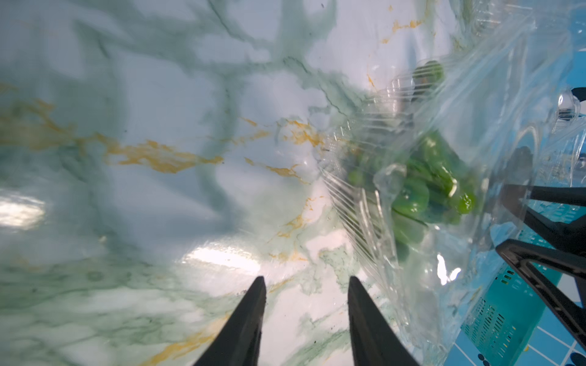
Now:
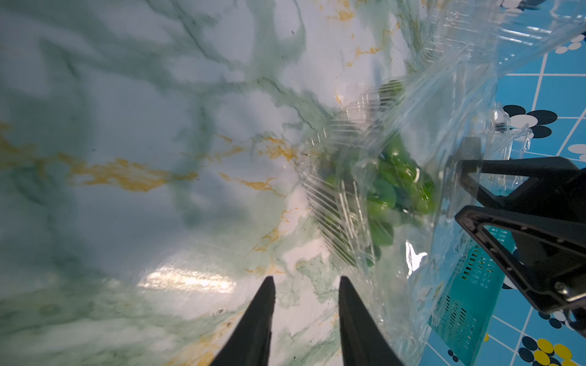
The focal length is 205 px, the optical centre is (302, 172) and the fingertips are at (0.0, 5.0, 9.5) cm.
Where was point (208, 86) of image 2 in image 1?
[233, 67]
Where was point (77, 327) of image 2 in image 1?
[118, 293]
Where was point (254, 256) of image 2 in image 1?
[277, 242]
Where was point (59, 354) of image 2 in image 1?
[104, 315]
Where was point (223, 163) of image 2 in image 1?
[248, 147]
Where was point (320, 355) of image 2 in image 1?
[341, 342]
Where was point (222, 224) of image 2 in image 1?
[246, 209]
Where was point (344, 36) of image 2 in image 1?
[380, 8]
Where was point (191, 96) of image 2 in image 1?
[216, 77]
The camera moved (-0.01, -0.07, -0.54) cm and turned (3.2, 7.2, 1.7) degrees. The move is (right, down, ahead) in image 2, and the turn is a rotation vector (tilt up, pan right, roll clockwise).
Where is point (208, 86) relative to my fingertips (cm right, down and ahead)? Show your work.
In image 1: (233, 67)
Lens distortion: small
Without the rotation = (233, 67) rotated by (-3.2, -7.2, -1.7) degrees = (202, 79)
Parallax in y = 79 - 86 = -7 px, too small to triangulate
Depth ≈ 9.2 cm
Right of the camera ≈ -4.2 cm
Down from the camera ≈ -3.6 cm
From the fingertips = (right, down, depth) - fingertips = (-4.2, -3.6, 9.2) - (0.0, 5.0, 9.5) = (-4.2, -8.6, -0.3) cm
Between the fingers? no
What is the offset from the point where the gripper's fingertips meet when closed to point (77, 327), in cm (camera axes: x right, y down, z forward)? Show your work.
In image 1: (118, 293)
Lens distortion: small
Without the rotation = (118, 293) rotated by (-3.2, -7.2, -1.7) degrees = (61, 334)
Parallax in x = 61 - 77 = -16 px
Pixels from centre = 61 - 302 = -241 px
Depth = (focal length · move right - pixels from centre · move ahead) / parallax = (205 · (-0.01) - (-241) · (-0.54)) / (-16) = (-2.05 - 130.14) / (-16) = -132.19 / (-16) = 8.3 cm
Right of the camera ≈ -9.2 cm
Down from the camera ≈ 5.8 cm
From the fingertips = (right, down, depth) - fingertips = (-9.2, 5.8, 8.3) - (0.0, 5.0, 9.5) = (-9.2, 0.8, -1.2) cm
Between the fingers? no
